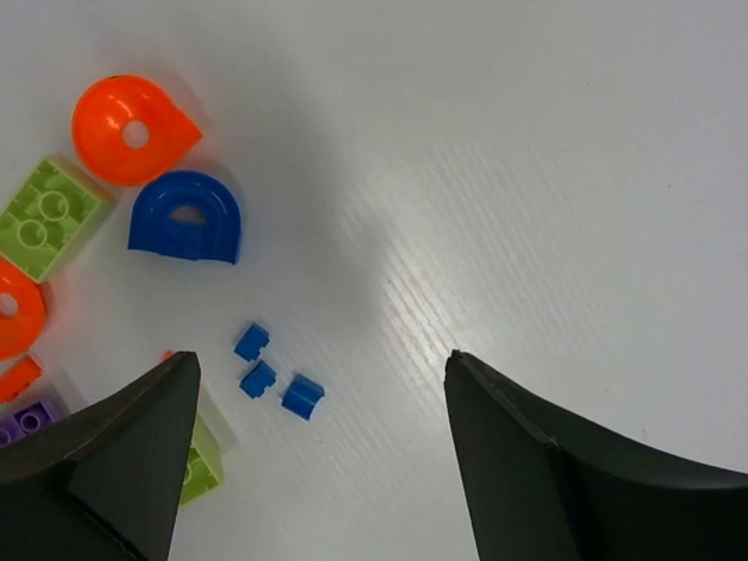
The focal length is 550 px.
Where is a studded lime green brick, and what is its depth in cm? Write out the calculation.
Location: (59, 207)
Edge pixels: (14, 265), (84, 174)
Size in the image = √((84 - 14)² + (265 - 174)²) = 115 px
Physical size ≈ 5.0 cm
Distance from the camera = focal length · physical size / size in the image = 550 · 5.0 / 115 = 23.9 cm
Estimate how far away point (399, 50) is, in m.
0.253
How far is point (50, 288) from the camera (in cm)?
26.3
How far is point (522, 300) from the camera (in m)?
0.272
